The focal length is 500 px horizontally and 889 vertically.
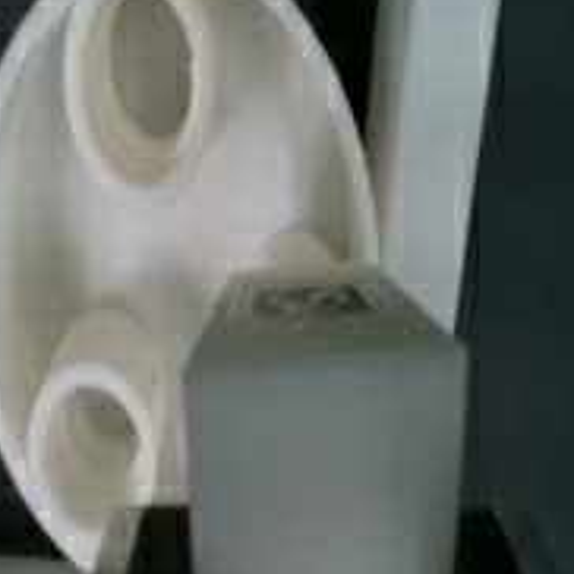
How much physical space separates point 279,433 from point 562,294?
136mm

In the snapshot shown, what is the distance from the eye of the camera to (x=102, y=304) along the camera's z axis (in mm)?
145

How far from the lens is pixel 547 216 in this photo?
0.528ft

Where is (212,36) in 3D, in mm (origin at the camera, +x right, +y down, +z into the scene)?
(-19, -37, 129)

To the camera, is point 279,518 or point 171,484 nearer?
point 279,518

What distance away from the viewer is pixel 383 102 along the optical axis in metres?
0.13

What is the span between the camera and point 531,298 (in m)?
0.17

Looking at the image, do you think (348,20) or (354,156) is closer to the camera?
(354,156)

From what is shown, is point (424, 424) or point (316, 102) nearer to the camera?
point (424, 424)

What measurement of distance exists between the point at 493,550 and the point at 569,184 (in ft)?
0.35

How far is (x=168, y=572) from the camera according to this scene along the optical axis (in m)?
0.07

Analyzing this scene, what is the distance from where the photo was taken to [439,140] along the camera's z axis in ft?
0.40

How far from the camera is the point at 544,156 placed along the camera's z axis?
6.17 inches

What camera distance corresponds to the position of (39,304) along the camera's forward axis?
0.14m

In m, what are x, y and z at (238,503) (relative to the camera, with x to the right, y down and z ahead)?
(-0.007, 0.017, 0.070)

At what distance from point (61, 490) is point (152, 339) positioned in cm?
3.3

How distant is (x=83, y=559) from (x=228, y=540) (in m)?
0.08

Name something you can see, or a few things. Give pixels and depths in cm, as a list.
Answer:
- seat (241, 121): 13.7 cm
- round socket (99, 421): 15.5 cm
